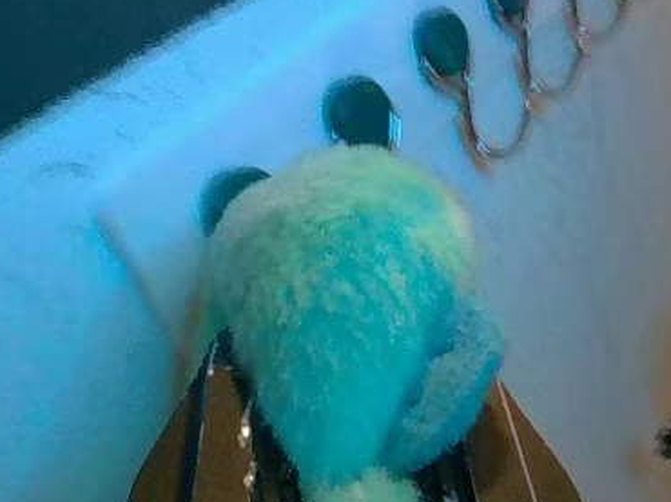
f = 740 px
the spot at pixel (220, 122) distance to camera: 121 mm
depth of the spot at pixel (129, 84): 109 mm
more distant of the spot at pixel (247, 51) / the spot at pixel (66, 251): The spot at pixel (247, 51)
the spot at pixel (412, 26) distance to camera: 158 mm
the spot at pixel (178, 381) distance from lens: 111 mm
depth of the spot at pixel (340, 339): 75 mm
